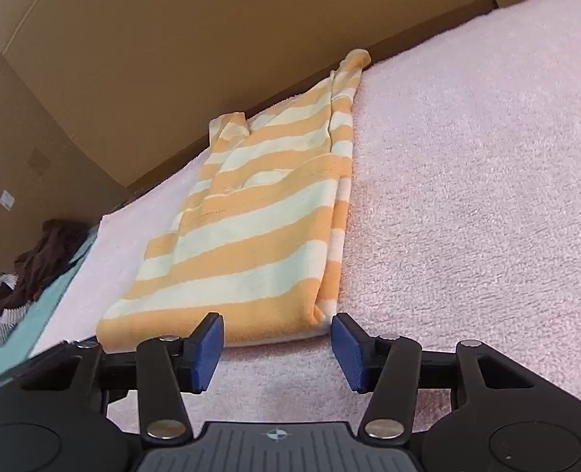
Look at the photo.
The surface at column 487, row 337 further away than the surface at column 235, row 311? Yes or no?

no

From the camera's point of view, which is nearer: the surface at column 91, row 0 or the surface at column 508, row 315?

the surface at column 508, row 315

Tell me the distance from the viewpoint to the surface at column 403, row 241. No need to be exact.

18 centimeters

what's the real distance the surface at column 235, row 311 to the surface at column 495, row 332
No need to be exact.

13 centimeters

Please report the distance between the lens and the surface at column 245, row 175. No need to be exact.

31 centimeters

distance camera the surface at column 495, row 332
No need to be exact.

12 centimeters

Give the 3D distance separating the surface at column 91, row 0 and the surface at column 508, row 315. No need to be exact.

57 centimeters

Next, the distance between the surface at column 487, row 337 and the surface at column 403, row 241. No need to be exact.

7 centimeters

